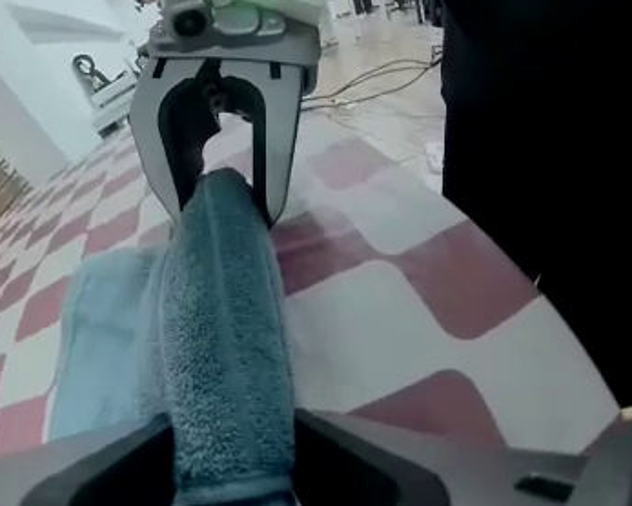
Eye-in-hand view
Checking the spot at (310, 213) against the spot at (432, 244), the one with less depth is the spot at (432, 244).
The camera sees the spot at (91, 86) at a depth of 1491 millimetres.
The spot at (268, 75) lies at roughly 147 millimetres from the camera.
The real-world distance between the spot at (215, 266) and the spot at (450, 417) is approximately 127 millimetres.
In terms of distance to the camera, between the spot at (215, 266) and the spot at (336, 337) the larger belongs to the spot at (336, 337).
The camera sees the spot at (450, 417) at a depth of 117 millimetres.
